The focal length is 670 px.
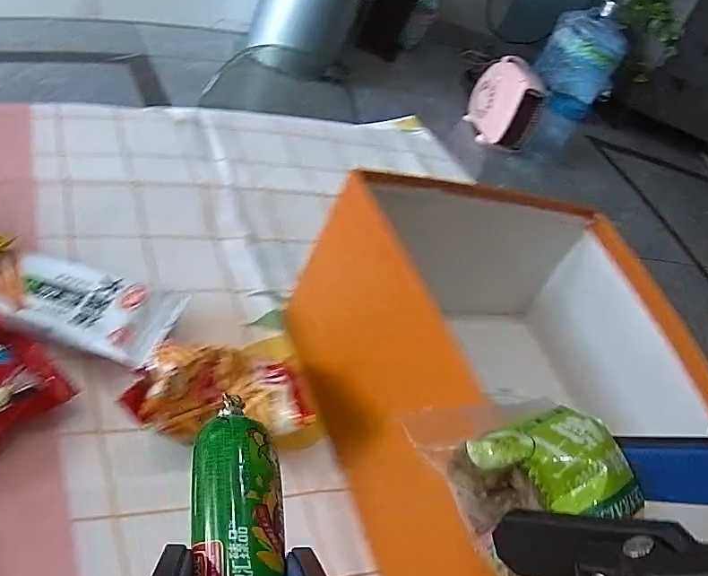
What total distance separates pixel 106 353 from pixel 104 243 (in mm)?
111

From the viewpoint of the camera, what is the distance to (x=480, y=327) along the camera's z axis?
0.496 meters

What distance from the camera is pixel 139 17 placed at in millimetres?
1583

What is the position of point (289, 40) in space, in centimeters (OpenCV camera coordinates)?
(-14.4, -63.2, 162.1)

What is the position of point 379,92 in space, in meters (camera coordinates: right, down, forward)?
(0.081, -0.537, 1.793)

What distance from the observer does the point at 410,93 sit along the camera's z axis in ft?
6.182

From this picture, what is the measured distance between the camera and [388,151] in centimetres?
64.0

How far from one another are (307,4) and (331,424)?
1425 millimetres

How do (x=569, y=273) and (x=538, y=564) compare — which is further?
(x=569, y=273)

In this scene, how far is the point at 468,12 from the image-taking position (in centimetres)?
234.0

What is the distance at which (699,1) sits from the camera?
2213 mm

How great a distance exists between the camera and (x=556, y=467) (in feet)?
0.519

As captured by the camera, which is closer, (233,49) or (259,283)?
(259,283)

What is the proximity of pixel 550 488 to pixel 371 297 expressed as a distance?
18.7 cm

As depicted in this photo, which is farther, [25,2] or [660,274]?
[660,274]

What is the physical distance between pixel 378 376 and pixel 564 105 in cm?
232.0

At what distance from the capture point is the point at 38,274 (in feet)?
1.143
